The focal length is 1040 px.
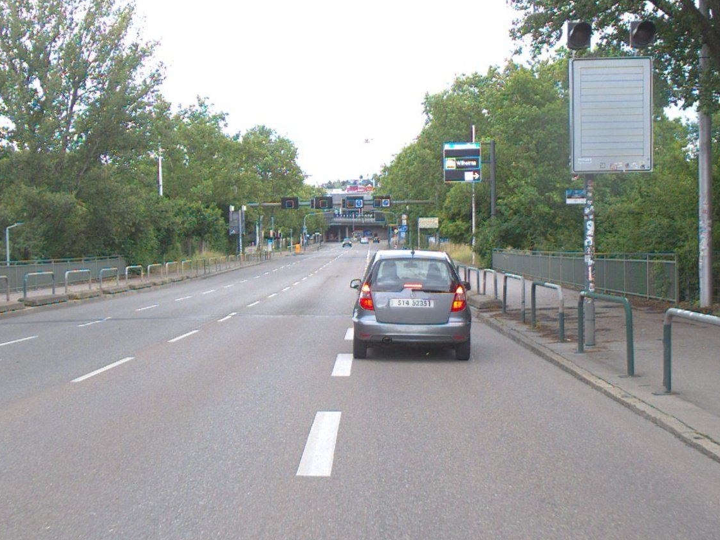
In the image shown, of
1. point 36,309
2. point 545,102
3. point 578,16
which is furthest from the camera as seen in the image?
point 545,102

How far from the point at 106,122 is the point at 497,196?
27.5 metres

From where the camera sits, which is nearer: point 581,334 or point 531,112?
point 581,334

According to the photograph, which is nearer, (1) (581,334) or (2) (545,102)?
(1) (581,334)

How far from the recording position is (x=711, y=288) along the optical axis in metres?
24.4

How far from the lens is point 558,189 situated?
193 feet

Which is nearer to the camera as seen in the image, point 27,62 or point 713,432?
point 713,432

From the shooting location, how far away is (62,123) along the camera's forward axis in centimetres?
5149

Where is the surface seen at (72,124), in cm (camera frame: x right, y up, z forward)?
(-1573, 757, 5651)

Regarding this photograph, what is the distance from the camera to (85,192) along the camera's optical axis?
6261cm

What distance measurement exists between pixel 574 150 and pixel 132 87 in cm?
4236

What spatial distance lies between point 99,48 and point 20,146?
6702mm

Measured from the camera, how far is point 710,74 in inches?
761

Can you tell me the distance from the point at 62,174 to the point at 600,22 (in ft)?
128

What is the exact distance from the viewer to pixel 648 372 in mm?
12763

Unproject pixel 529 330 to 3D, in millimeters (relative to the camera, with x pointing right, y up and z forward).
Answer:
(3105, -1061, 19136)

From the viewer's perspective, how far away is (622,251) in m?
30.3

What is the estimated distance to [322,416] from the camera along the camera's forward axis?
32.2 ft

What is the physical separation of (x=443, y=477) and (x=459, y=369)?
269 inches

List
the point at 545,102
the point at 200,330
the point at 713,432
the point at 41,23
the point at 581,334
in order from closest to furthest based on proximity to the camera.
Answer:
the point at 713,432 < the point at 581,334 < the point at 200,330 < the point at 41,23 < the point at 545,102

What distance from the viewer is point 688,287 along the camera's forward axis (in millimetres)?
24679

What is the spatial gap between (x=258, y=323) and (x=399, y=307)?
8.91 m

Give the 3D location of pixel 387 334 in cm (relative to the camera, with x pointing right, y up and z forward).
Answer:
(37, -84, 1431)
